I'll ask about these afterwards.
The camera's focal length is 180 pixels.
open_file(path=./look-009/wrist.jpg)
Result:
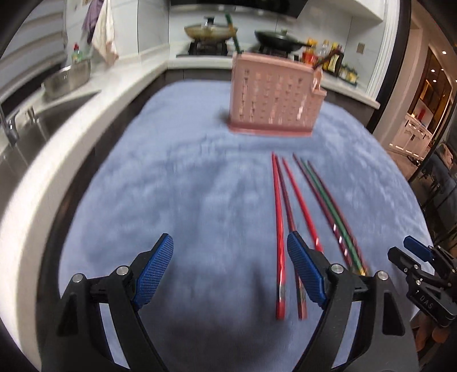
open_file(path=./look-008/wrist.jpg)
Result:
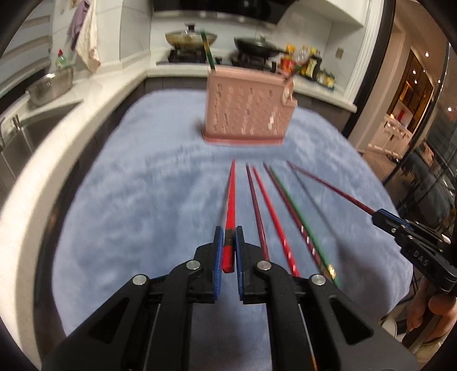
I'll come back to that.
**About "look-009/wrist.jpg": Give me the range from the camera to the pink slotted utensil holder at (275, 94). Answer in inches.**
approx. 10.5 in

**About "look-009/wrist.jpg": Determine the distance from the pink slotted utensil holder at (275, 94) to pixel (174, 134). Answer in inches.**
approx. 7.7 in

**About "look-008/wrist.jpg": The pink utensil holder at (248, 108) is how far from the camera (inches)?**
approx. 12.0 in

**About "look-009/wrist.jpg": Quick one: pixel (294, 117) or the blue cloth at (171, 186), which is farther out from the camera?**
pixel (294, 117)

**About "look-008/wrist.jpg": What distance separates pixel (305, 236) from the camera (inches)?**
approx. 9.1 in

